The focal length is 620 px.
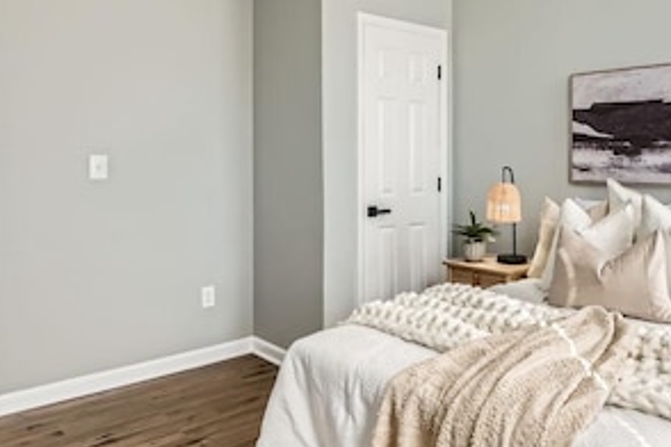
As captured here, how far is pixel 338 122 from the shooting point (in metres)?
3.71

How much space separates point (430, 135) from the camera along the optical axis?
13.6 feet

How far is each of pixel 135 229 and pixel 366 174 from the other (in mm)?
1408

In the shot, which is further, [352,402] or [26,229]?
[26,229]

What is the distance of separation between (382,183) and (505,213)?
84cm

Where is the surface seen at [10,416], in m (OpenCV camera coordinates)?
(-1.62, 0.95, 3.60)

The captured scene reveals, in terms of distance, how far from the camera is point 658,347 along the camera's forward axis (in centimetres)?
184

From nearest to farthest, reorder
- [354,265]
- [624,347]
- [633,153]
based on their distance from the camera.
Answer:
[624,347]
[633,153]
[354,265]

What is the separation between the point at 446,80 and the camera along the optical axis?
419cm

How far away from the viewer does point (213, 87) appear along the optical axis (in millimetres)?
4144

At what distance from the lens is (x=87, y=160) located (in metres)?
3.76

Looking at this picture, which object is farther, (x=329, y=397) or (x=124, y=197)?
(x=124, y=197)

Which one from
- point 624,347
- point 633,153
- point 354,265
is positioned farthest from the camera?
point 354,265

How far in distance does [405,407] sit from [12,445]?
2253 mm

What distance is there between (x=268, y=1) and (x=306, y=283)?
6.10 ft

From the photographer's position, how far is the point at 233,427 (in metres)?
3.27

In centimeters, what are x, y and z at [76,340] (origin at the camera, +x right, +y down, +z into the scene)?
(-140, 62, 382)

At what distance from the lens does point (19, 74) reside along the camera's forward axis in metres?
3.50

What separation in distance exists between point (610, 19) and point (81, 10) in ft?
9.78

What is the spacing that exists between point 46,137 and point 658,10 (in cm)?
337

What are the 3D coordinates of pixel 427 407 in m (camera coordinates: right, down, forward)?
(0.26, 0.49, 1.73)

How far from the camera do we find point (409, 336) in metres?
2.14

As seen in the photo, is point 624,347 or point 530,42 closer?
point 624,347
